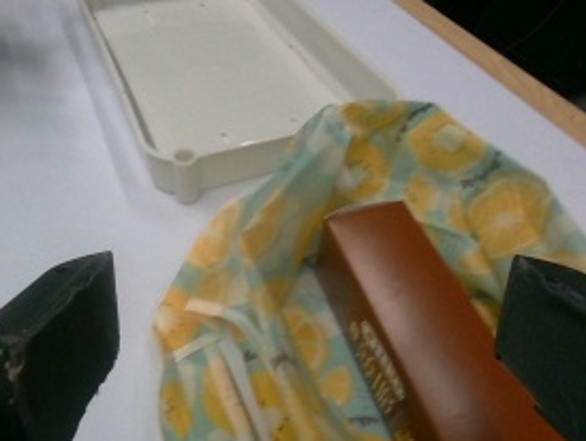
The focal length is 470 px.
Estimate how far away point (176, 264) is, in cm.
29.4
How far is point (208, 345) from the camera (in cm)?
24.8
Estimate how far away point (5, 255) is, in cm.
28.9
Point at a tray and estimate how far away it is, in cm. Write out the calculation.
Pixel: (232, 67)
Edge pixels: (128, 105), (324, 26)
Apparent size = √((324 - 128)² + (105 - 26)²) = 211 px
Actual size ≈ 19.8 cm
Distance from the camera = focal length × actual size / apparent size = 470 × 19.8 / 211 = 44.1 cm
